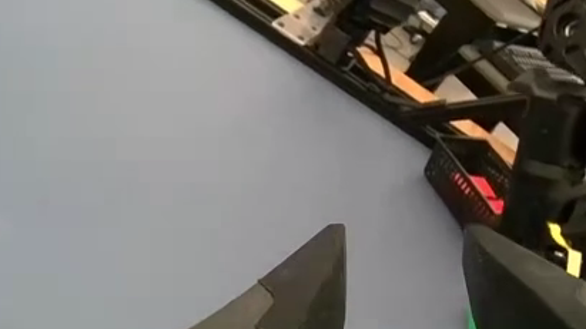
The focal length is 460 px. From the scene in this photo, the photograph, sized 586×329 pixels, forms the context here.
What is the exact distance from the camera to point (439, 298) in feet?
1.381

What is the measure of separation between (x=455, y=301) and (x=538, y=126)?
0.626 feet

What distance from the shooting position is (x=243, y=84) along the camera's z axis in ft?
1.725

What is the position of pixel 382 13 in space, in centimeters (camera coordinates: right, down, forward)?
(11.3, -18.9, 56.8)

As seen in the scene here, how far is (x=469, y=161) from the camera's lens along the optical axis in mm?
581

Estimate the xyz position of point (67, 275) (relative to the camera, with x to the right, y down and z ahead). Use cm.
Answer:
(-13.3, 6.7, 29.6)

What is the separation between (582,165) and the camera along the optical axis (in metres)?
0.326

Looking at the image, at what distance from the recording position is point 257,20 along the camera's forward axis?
62.2 cm

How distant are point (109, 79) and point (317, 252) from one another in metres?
0.396

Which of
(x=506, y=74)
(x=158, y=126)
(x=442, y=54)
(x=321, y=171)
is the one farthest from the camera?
(x=442, y=54)

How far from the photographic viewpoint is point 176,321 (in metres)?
0.303

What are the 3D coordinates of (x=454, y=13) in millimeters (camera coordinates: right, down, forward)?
(296, -278, 817)

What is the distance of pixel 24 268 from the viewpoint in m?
0.289

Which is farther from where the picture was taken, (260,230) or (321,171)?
(321,171)

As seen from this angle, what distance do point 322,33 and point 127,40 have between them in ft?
0.805

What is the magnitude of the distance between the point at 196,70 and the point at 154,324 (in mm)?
287

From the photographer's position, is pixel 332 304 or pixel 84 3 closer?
pixel 332 304

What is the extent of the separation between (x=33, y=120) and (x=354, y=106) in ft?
1.200

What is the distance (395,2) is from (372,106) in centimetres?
13.8

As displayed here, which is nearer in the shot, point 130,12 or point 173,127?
point 173,127

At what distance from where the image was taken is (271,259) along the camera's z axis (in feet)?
1.213

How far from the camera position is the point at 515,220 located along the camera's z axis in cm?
35.5

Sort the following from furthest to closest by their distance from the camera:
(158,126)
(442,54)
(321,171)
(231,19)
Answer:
(442,54) → (231,19) → (321,171) → (158,126)
